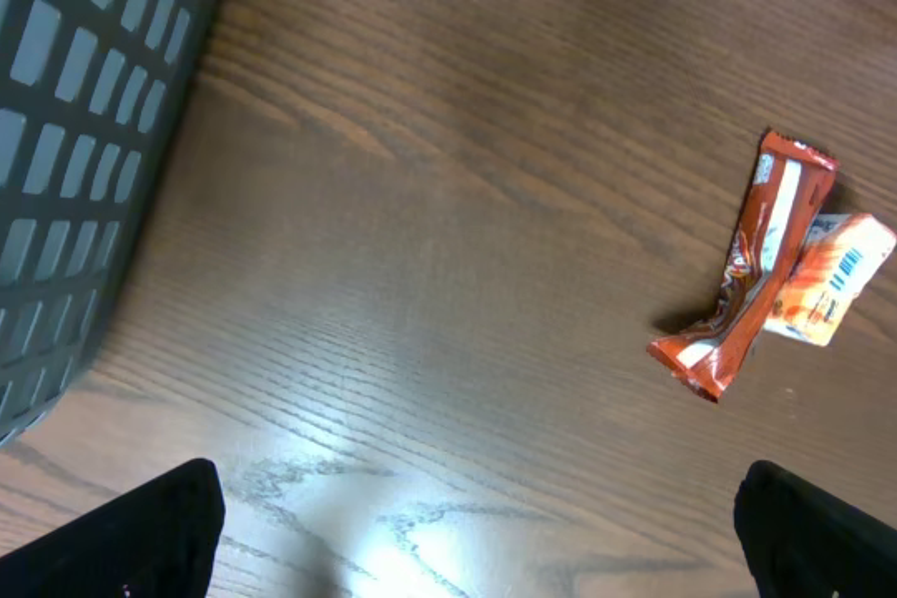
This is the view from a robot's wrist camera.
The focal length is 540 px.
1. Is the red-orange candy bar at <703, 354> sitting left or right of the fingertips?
Relative to my fingers, the red-orange candy bar at <703, 354> is on my right.
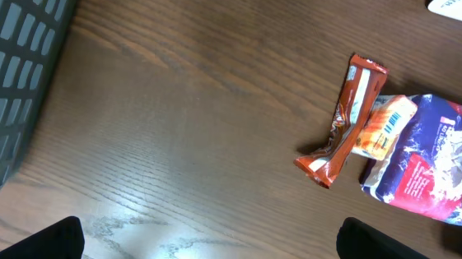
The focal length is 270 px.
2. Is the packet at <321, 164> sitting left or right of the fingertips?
Relative to my fingers, the packet at <321, 164> is on my right.
